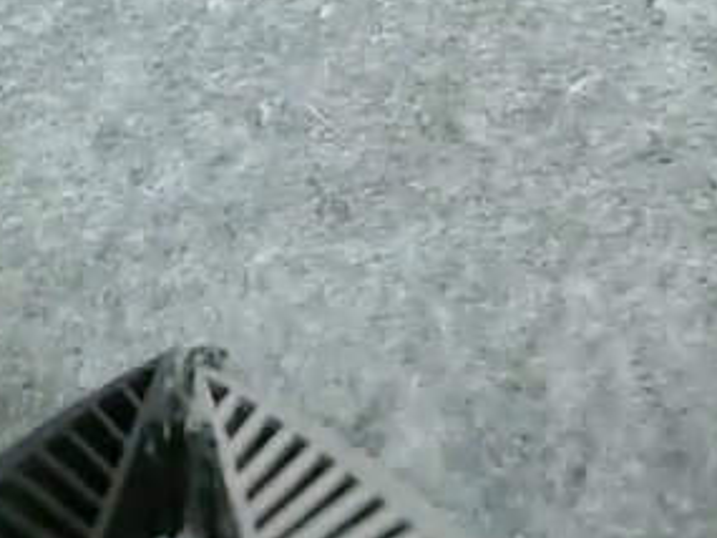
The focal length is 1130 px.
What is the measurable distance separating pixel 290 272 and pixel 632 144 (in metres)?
0.07

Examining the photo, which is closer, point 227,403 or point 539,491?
point 227,403

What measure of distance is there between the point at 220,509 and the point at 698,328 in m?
0.12

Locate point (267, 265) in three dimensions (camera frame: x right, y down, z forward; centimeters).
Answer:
(-1.7, -0.1, 20.7)

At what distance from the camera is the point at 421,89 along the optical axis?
0.23 meters

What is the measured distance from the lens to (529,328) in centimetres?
20.1

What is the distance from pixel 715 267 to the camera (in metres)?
0.21

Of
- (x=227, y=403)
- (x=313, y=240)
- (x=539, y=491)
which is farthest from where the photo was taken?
(x=313, y=240)

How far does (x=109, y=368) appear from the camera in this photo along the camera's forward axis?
19.7cm

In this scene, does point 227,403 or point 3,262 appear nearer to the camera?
point 227,403

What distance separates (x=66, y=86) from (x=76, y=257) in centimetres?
4.2

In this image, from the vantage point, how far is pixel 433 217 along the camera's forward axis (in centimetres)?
21.3

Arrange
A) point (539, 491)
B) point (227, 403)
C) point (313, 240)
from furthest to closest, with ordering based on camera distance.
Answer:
1. point (313, 240)
2. point (539, 491)
3. point (227, 403)

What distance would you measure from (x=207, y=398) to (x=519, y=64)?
0.428 feet

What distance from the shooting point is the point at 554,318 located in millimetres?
202

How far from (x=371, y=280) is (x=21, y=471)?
0.346 ft

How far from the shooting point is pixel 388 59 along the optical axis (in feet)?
0.76

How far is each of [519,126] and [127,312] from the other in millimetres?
83

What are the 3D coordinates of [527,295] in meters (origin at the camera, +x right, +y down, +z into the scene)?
(0.029, 0.005, 0.205)

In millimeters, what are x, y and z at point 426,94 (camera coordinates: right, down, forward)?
(13, -35, 227)

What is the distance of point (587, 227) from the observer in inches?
8.33

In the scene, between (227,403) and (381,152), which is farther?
(381,152)

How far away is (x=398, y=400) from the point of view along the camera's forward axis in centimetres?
19.4
